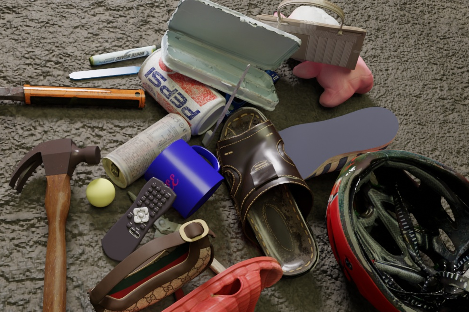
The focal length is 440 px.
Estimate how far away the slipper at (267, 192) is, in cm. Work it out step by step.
Edges: (238, 109), (300, 275)
True size parallel to the image plane ≈ 25.8 cm
Size in pixels = sqrt((300 - 238)^2 + (275 - 109)^2) = 177 px
Depth = focal length * true size / size in pixels = 440 * 25.8 / 177 = 64.1 cm
